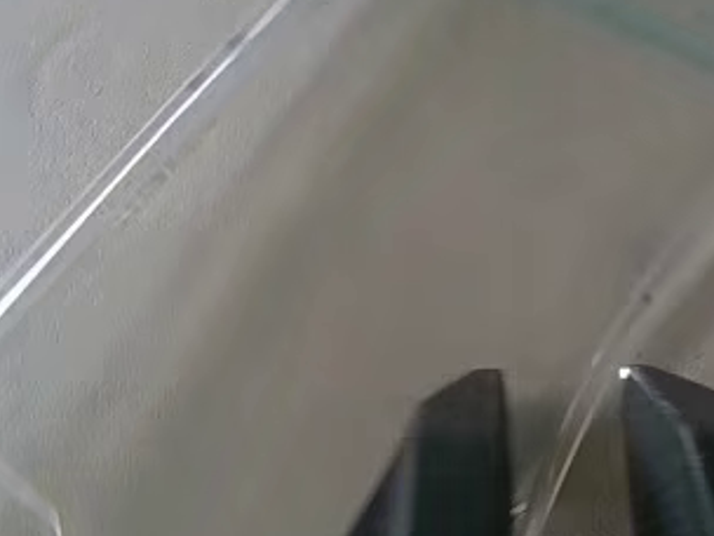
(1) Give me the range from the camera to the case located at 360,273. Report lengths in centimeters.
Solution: I'd say 11.1 cm.
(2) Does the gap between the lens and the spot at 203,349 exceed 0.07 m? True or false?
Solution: true
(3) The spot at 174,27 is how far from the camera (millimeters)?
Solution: It's about 128 mm away.
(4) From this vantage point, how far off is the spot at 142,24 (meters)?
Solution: The depth is 0.130 m.
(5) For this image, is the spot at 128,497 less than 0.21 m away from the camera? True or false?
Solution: true
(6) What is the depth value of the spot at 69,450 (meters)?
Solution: That's 0.111 m.
